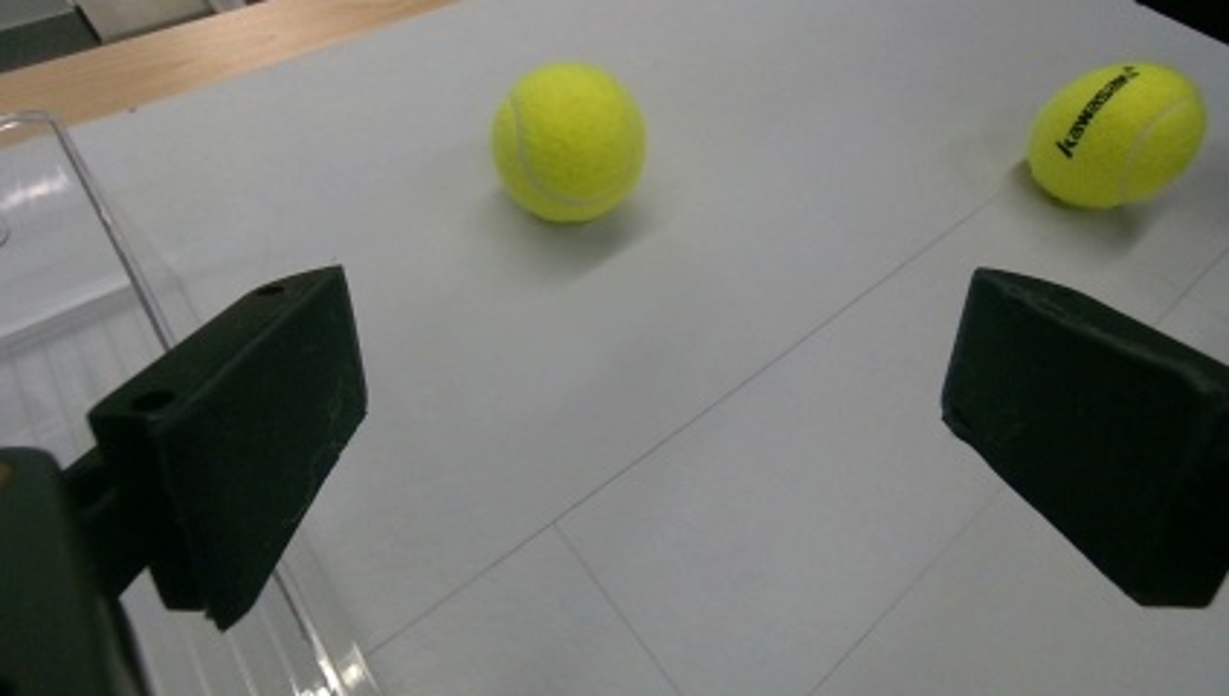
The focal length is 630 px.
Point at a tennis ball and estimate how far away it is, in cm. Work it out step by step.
Position in the image: (1120, 123)
Opposite edges: (1099, 68), (1132, 200)
Size in pixels = √((1132 - 1099)² + (200 - 68)²) = 136 px
Real size ≈ 6.4 cm
Distance = focal length · real size / size in pixels = 630 · 6.4 / 136 = 29.6 cm
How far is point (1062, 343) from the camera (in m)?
0.075
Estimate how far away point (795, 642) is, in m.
0.202
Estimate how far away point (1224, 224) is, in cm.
33.0
